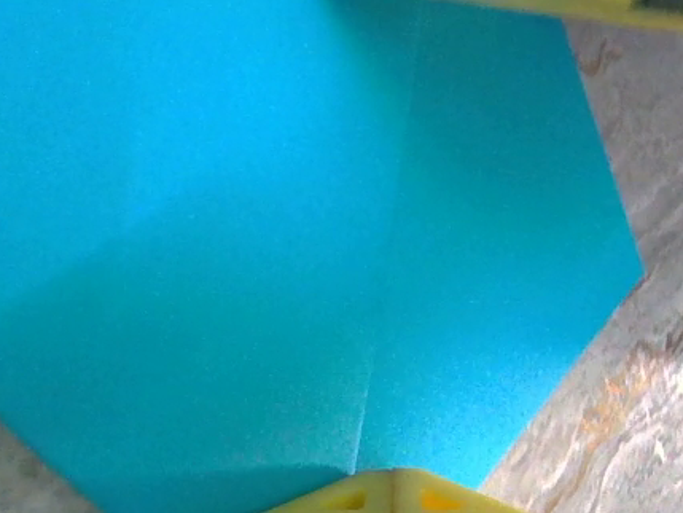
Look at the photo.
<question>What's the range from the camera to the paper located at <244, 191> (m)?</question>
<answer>Roughly 0.076 meters.</answer>
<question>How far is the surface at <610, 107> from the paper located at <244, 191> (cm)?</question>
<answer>Roughly 7.6 centimeters.</answer>
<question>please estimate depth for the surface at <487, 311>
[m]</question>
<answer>Roughly 0.101 meters.</answer>
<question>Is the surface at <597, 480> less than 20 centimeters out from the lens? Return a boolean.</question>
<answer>True</answer>
